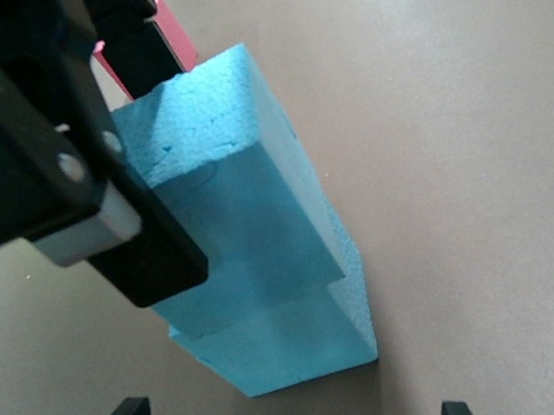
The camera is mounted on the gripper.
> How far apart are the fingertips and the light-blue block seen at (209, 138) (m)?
0.094m.
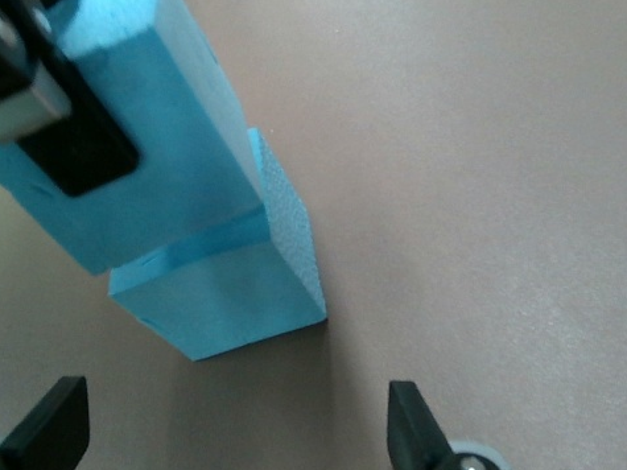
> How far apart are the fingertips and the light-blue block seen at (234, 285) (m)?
0.036m.
